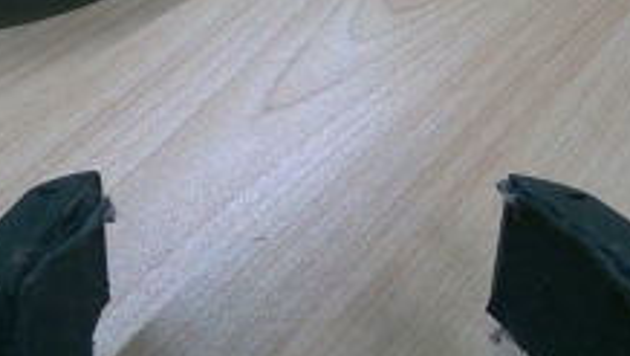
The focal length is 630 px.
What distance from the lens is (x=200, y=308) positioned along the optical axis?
11.5 centimetres

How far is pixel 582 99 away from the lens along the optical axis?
15.3 cm

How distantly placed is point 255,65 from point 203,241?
4.9 centimetres

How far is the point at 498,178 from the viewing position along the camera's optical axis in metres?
0.14

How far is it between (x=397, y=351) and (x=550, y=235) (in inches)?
1.60

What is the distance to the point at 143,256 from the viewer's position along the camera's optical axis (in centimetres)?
12.0

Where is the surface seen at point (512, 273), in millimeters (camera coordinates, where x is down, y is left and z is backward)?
(14, -29, -96)

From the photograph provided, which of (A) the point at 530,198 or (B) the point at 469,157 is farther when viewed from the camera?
(B) the point at 469,157

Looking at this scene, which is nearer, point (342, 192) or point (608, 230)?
point (608, 230)

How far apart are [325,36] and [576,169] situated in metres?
0.07

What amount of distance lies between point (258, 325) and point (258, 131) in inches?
1.76

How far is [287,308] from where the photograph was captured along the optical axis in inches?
4.61

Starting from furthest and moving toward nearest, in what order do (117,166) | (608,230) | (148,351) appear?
1. (117,166)
2. (148,351)
3. (608,230)

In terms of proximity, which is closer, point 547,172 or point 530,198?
point 530,198

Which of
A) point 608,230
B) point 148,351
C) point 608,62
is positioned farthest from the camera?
point 608,62

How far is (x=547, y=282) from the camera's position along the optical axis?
3.45 inches

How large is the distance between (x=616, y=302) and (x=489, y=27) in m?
0.10

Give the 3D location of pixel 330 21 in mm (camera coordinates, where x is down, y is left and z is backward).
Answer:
(-39, -4, -160)

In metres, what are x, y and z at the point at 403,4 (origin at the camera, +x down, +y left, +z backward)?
(-0.045, -0.022, -0.166)

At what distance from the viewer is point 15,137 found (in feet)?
0.43

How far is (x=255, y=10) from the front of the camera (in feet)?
0.53

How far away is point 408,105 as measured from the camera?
147mm

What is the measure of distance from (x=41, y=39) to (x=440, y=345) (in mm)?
115
